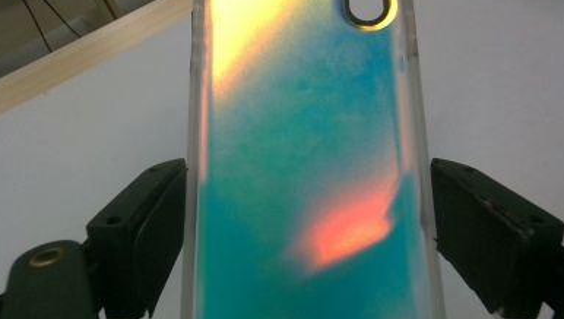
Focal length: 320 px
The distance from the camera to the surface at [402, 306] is 8 centimeters.
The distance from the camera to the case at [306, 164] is 9 centimeters.
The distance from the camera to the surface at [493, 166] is 18 centimeters.
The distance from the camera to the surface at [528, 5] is 26 centimeters.
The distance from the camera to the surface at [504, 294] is 6 centimeters.
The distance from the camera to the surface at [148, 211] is 7 centimeters.
